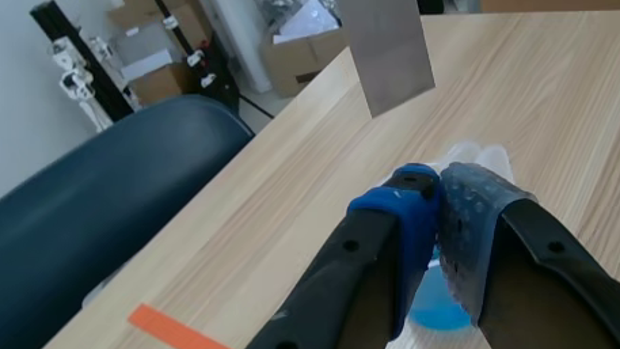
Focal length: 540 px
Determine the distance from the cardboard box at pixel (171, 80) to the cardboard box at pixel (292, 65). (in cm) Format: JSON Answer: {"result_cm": 48.8}
